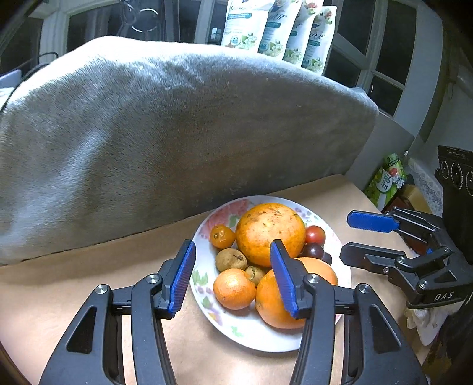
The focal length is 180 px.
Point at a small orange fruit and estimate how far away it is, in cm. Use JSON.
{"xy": [222, 236], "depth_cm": 17.3}
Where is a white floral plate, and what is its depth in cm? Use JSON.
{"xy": [266, 340], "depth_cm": 11.6}
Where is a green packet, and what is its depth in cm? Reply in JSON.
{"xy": [387, 180], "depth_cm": 51.1}
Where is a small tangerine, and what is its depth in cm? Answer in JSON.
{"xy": [233, 289], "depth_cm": 12.9}
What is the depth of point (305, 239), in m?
0.18
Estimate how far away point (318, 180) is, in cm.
31.0
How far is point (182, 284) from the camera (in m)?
0.09
